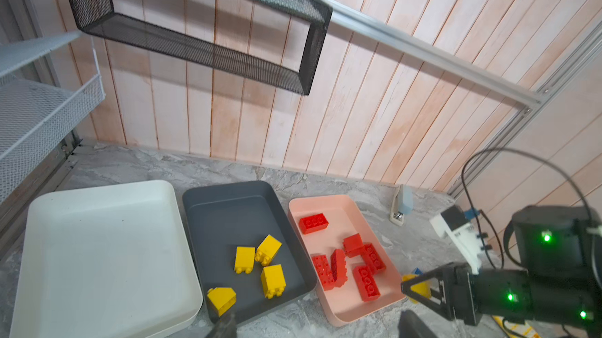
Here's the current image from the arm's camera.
Prompt: Looking from the gripper camera, is the white tray at pixel (108,291) or the yellow brick at pixel (273,278) the one farther from the fingertips?
Response: the white tray

Prompt: If we want the gripper farther from the dark grey tray at pixel (234,213), do we nudge it right or left?
Response: right

Prompt: With a reach of 20 cm from the fingertips, would the gripper be unable to touch the pink tray at pixel (341,301) without moving the arm? Return a boolean.
Response: true

Prompt: Does moving the white tray at pixel (108,291) to where the dark grey tray at pixel (234,213) is mean moving it farther from the camera or closer to the camera?
Response: farther

Prompt: To reach the white tray at pixel (108,291), which vertical direction in the picture must the dark grey tray at pixel (234,213) travel?
Response: down

